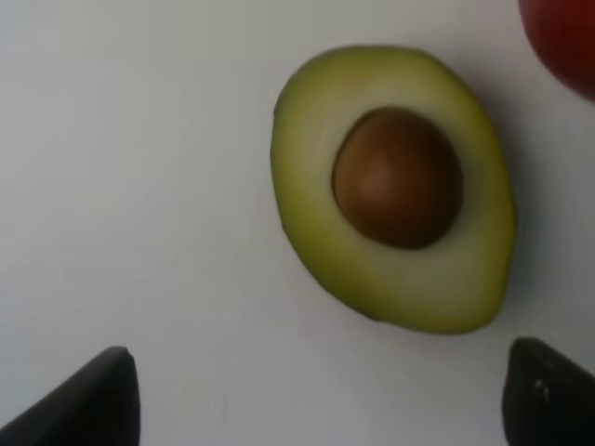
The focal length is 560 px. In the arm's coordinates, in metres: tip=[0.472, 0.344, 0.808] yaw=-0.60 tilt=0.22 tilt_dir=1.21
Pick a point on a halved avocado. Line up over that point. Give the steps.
Halved avocado: at (393, 190)
Spot straight below the gripper: (322, 291)
Gap right in the picture: about 0.020 m
Gap up in the picture: about 0.033 m
Picture right, in the arm's axes = (cos(yaw), sin(yaw)) = (cos(-0.60), sin(-0.60)) = (0.825, -0.565)
Picture up, in the arm's axes = (-sin(yaw), cos(yaw)) = (0.565, 0.825)
Move = gap right * picture right + gap up * picture up = 0.020 * (0.825, -0.565) + 0.033 * (0.565, 0.825) = (0.035, 0.016) m
Target = tip + move = (0.472, 0.344) + (0.035, 0.016) = (0.507, 0.360) m
Length of the move = sqrt(0.035^2 + 0.016^2) = 0.038 m
Lined up already (within 0.02 m)? 0.038 >= 0.02, so no
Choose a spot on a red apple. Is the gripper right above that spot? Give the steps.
Red apple: at (559, 25)
Spot straight below the gripper: (322, 291)
Gap right in the picture: about 0.055 m
Gap up in the picture: about 0.072 m
Picture right, in the arm's axes = (cos(yaw), sin(yaw)) = (cos(-0.60), sin(-0.60)) = (0.825, -0.565)
Picture up, in the arm's axes = (-sin(yaw), cos(yaw)) = (0.565, 0.825)
Move = gap right * picture right + gap up * picture up = 0.055 * (0.825, -0.565) + 0.072 * (0.565, 0.825) = (0.086, 0.028) m
Target = tip + move = (0.472, 0.344) + (0.086, 0.028) = (0.558, 0.372) m
Length of the move = sqrt(0.086^2 + 0.028^2) = 0.090 m
Lined up (within 0.02 m)? 0.090 >= 0.02, so no
